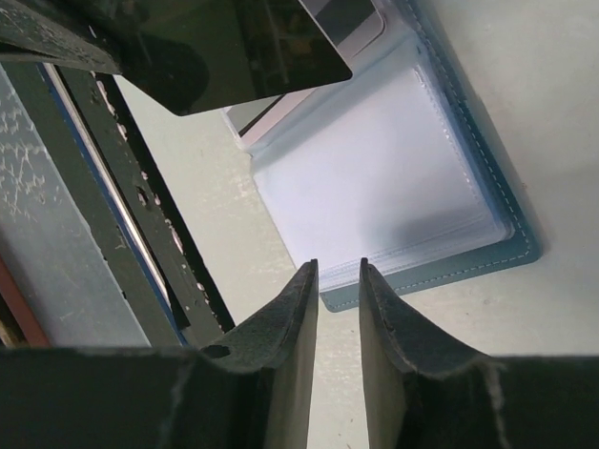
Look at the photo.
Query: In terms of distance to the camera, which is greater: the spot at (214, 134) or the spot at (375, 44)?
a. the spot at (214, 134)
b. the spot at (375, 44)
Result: a
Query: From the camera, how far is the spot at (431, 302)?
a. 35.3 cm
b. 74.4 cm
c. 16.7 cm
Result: c
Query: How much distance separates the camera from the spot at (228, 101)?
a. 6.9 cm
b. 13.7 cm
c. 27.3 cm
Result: b
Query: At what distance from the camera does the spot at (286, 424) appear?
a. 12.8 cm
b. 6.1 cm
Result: b
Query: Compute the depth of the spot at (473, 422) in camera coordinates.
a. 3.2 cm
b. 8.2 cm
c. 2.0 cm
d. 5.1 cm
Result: a
